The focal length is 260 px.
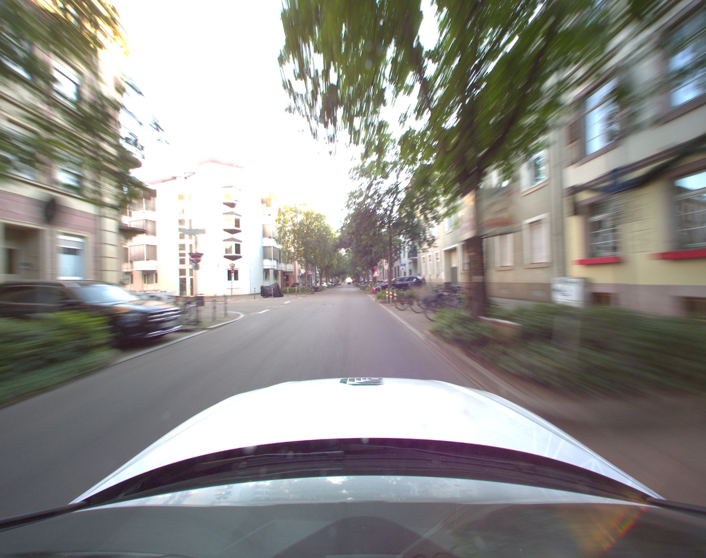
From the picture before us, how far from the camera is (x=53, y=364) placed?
14.3 feet

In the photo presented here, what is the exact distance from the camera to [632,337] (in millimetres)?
3448

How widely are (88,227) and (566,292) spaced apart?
19.8m

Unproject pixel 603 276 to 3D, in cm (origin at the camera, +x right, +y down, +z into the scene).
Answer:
(820, -4, 882)

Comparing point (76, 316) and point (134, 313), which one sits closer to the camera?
point (76, 316)

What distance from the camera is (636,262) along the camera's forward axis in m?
7.80

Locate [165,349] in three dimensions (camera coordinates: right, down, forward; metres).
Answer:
(-4.70, 1.73, 6.44)

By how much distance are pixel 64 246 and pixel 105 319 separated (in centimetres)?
898

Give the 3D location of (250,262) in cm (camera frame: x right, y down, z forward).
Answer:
(-1233, -173, 3033)

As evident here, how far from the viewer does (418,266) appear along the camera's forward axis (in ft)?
106

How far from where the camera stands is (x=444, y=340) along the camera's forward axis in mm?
5502

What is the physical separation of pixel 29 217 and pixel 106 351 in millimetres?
8588

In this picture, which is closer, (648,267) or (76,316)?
(76,316)

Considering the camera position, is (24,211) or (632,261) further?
(24,211)

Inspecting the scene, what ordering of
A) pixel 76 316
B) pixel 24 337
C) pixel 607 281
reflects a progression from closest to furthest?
pixel 24 337 < pixel 76 316 < pixel 607 281

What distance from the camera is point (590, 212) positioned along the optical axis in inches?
370

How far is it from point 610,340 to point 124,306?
9.69 m

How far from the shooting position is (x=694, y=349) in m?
3.16

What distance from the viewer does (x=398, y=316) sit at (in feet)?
35.0

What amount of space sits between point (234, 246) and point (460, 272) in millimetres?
22978

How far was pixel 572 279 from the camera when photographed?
9.62m

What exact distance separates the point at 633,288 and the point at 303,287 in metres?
30.6

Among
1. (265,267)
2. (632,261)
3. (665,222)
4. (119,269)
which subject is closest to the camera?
(665,222)
